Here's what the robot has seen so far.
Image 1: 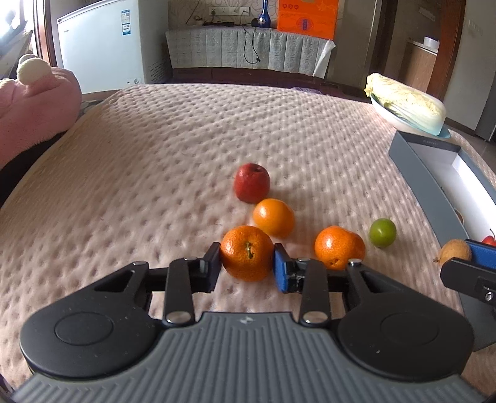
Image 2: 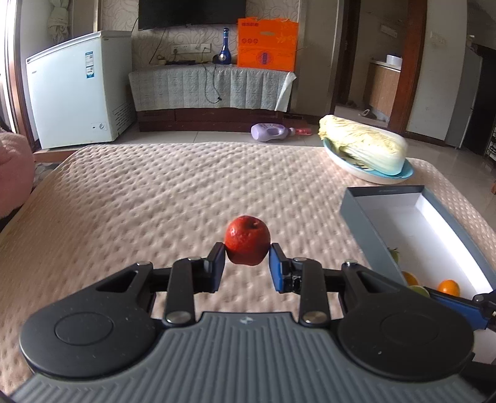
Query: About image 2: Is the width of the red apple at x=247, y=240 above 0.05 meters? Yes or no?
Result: No.
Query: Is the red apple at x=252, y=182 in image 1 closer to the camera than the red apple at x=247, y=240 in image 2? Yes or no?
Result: No.
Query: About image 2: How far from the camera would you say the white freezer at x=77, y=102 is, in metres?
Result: 1.267 meters.
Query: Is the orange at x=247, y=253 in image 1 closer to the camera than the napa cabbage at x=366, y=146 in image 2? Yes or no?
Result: Yes.
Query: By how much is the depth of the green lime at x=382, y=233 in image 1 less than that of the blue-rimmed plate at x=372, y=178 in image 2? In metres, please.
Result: 0.187 meters.
